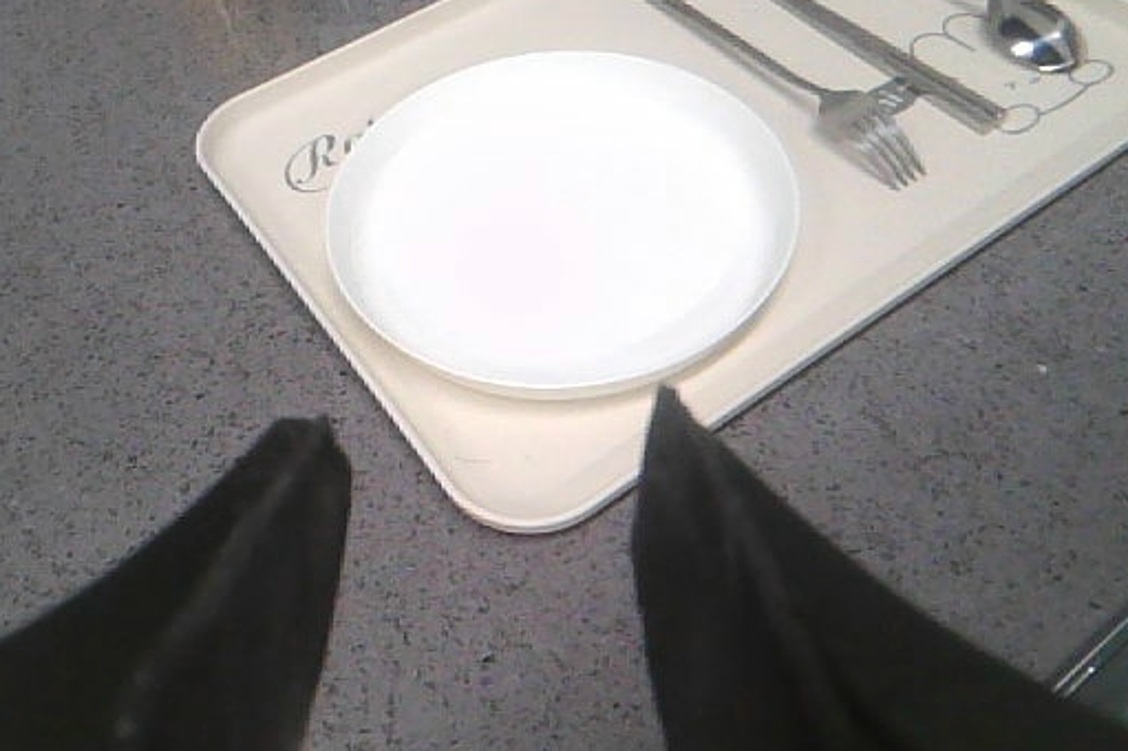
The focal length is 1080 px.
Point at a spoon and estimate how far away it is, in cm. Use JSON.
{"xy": [1031, 32], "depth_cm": 47.9}
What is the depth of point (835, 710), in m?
0.073
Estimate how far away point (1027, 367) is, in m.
0.373
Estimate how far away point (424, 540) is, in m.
0.351
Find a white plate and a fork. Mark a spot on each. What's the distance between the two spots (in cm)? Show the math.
White plate: at (557, 224), depth ≈ 43.3 cm
Fork: at (855, 118), depth ≈ 45.2 cm
Gap across the image ≈ 13.3 cm
Depth gap = 45.2 − 43.3 = 1.9 cm
Straight-line distance = √(gap across the image² + depth gap²) = √(13.3² + 1.9²) = 13.4 cm
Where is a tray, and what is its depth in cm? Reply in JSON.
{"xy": [522, 462], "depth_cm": 36.4}
